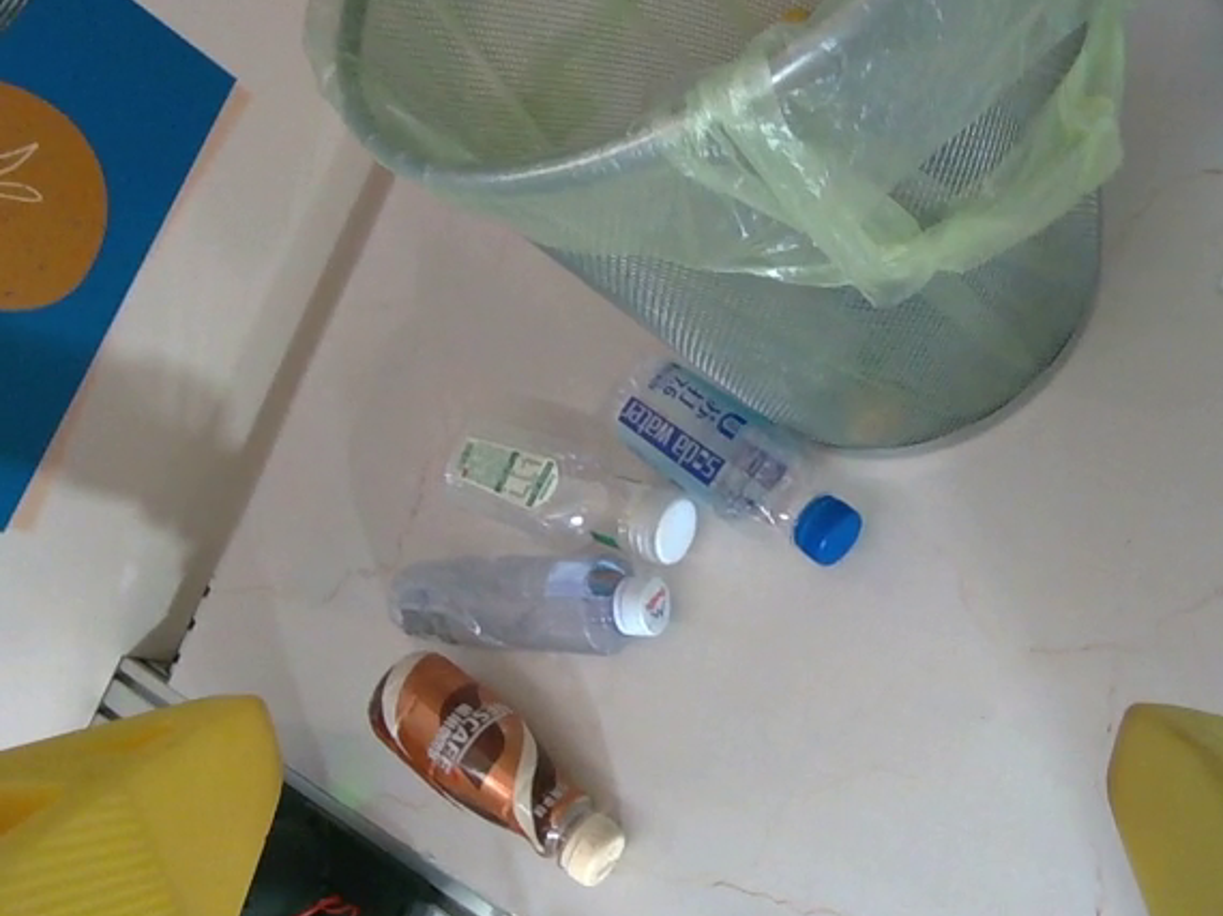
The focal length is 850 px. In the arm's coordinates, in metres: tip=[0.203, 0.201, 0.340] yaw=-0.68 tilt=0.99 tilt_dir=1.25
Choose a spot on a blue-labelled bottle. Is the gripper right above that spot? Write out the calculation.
Blue-labelled bottle: at (741, 464)
Spot straight below the gripper: (1050, 806)
Gap right in the image ≈ -0.115 m
Gap up in the image ≈ 0.159 m
Image right, in the arm's axes = (cos(yaw), sin(yaw)) = (cos(-0.68), sin(-0.68)) = (0.778, -0.629)
Image up, in the arm's axes = (-sin(yaw), cos(yaw)) = (0.629, 0.778)
Move = gap right * image right + gap up * image up = -0.115 * (0.778, -0.629) + 0.159 * (0.629, 0.778) = (0.011, 0.196) m
Target = tip + move = (0.203, 0.201) + (0.011, 0.196) = (0.214, 0.397) m
Length of the move = sqrt(0.011^2 + 0.196^2) = 0.196 m
Lined up (within 0.02 m)? 0.196 >= 0.02, so no
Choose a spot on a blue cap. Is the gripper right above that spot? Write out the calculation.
Blue cap: at (827, 533)
Spot straight below the gripper: (1050, 806)
Gap right in the image ≈ -0.077 m
Gap up in the image ≈ 0.120 m
Image right, in the arm's axes = (cos(yaw), sin(yaw)) = (cos(-0.68), sin(-0.68)) = (0.778, -0.629)
Image up, in the arm's axes = (-sin(yaw), cos(yaw)) = (0.629, 0.778)
Move = gap right * image right + gap up * image up = -0.077 * (0.778, -0.629) + 0.120 * (0.629, 0.778) = (0.016, 0.142) m
Target = tip + move = (0.203, 0.201) + (0.016, 0.142) = (0.219, 0.343) m
Length of the move = sqrt(0.016^2 + 0.142^2) = 0.143 m
Lined up (within 0.02 m)? 0.143 >= 0.02, so no
